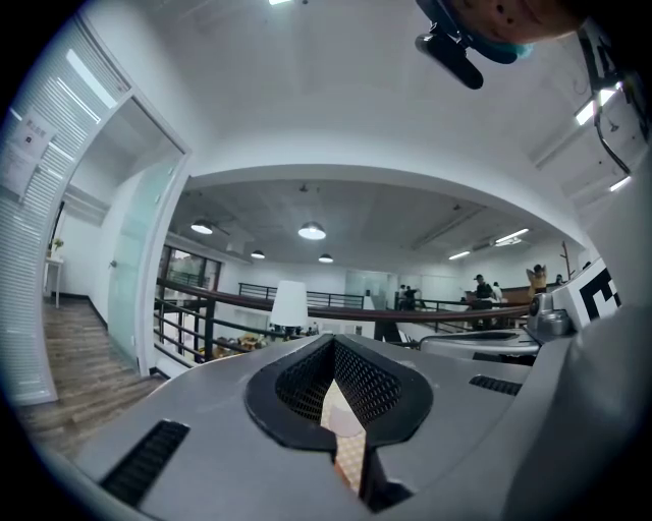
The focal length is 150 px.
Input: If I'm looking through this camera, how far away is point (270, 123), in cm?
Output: around 137 centimeters
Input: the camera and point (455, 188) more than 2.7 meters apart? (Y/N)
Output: N
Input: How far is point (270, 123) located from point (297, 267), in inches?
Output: around 205 inches
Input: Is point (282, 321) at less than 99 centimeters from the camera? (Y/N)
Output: Y
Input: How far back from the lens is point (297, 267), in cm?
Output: around 618 centimeters
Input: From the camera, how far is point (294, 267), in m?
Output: around 6.17 meters
